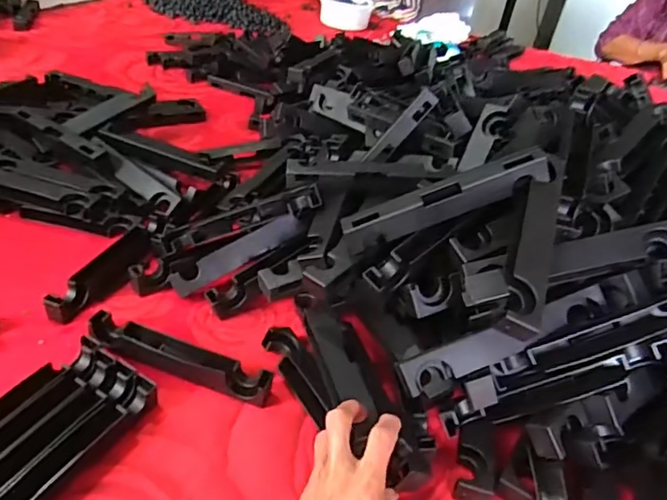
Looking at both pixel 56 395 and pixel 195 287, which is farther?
pixel 195 287

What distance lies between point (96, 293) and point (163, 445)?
221 mm

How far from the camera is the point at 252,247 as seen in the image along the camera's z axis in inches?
25.74

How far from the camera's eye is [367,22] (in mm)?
1717

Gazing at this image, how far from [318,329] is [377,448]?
0.166 metres

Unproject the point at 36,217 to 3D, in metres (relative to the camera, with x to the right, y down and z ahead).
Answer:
(-0.406, -0.044, 0.731)

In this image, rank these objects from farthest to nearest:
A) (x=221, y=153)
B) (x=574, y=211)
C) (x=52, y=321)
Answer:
(x=221, y=153) > (x=52, y=321) > (x=574, y=211)

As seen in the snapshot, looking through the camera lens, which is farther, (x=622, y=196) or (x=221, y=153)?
(x=221, y=153)

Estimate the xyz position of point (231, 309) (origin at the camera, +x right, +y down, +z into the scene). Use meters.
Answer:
(-0.116, 0.067, 0.619)

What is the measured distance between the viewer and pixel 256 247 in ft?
2.143

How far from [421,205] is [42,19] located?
129.9 centimetres

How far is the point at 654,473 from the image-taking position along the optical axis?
1.626 ft

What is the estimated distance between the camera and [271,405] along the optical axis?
0.540 m

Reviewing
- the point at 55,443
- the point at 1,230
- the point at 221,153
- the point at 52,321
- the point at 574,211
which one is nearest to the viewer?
the point at 55,443

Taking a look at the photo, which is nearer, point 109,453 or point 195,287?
point 109,453

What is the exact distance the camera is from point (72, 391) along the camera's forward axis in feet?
1.611

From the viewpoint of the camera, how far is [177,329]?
0.599 metres

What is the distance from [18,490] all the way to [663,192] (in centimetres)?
67.0

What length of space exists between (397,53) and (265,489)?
0.892m

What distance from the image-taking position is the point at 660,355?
466mm

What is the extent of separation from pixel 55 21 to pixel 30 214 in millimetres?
876

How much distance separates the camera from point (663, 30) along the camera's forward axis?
160.9 centimetres

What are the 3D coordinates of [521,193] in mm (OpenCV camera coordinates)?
(174, -53, 519)
